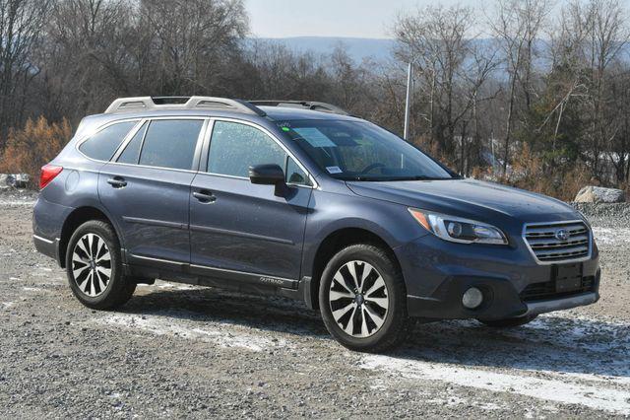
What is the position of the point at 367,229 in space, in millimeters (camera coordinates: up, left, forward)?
(-127, -348, 5855)

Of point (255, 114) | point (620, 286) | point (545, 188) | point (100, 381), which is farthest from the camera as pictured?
point (545, 188)

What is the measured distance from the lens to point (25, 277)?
912 centimetres

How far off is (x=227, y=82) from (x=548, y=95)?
25.8m

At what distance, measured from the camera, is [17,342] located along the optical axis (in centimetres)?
623

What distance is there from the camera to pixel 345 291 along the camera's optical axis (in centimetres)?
600

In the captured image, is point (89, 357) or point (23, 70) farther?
point (23, 70)

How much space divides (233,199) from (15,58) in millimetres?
66945

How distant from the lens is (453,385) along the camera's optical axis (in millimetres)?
5230

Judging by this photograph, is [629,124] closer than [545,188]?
No

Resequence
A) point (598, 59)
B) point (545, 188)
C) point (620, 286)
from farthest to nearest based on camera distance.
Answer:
1. point (598, 59)
2. point (545, 188)
3. point (620, 286)

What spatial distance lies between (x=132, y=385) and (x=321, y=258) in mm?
1688

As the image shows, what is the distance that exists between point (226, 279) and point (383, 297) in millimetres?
1409

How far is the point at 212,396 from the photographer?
16.1ft

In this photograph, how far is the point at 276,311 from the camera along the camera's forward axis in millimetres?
7621

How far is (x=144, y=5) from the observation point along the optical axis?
7400cm

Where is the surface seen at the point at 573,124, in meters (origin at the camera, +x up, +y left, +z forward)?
(6.61, -20.05, 68.75)

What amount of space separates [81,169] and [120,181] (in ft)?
2.01

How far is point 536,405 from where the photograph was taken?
4.78 metres

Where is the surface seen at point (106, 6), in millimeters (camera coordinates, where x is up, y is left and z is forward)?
(17294, 17713, 75375)

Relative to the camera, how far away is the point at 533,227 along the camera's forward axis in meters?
5.72

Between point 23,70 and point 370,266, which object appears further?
point 23,70

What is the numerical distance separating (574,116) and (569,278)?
66.0 metres
